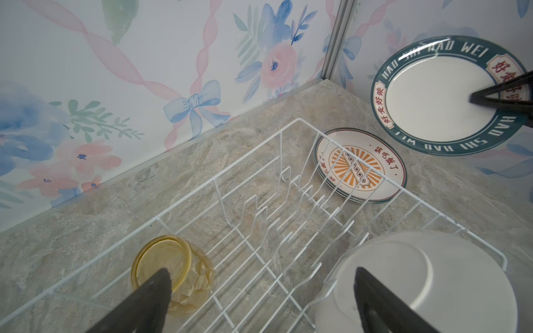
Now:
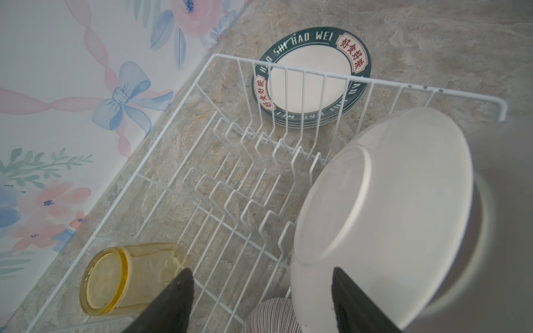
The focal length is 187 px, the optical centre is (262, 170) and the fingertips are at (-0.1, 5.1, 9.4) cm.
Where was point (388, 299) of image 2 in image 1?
out of view
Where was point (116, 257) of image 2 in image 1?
[178, 247]
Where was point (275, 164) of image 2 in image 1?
[308, 221]
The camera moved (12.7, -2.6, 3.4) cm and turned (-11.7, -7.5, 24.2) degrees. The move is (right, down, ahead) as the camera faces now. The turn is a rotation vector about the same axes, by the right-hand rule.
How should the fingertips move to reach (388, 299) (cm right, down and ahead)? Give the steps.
Same point in image 1: out of view, so can't triangulate
Estimated depth ≈ 9.6 cm
Right of the camera ≈ 6.5 cm
Down from the camera ≈ 6.2 cm
Offset = (right, down, depth) - fingertips = (6.5, 6.2, 9.6) - (-0.1, 5.1, 9.4) = (6.6, 1.1, 0.2) cm
Between the fingers? no
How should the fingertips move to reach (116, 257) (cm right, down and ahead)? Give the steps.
Same point in image 1: (178, 247)
Lens distortion: small
Without the rotation = (178, 247) rotated by (11.7, 7.5, -24.2) degrees = (237, 224)
Shift in x = 237 - 116 = 121 px
Pixels from centre = 237 - 262 = -25 px
Depth = (focal length * move right - pixels from centre * move ahead) / shift = (187 * 12.7 - (-25) * 3.4) / 121 = (2374.9 - (-85)) / 121 = 2459.9 / 121 = 20.3 cm
Right of the camera ≈ -15.9 cm
Down from the camera ≈ 8.8 cm
Offset = (right, down, depth) - fingertips = (-15.9, 8.8, 20.3) - (-0.1, 5.1, 9.4) = (-15.8, 3.7, 10.9) cm
Between the fingers? no
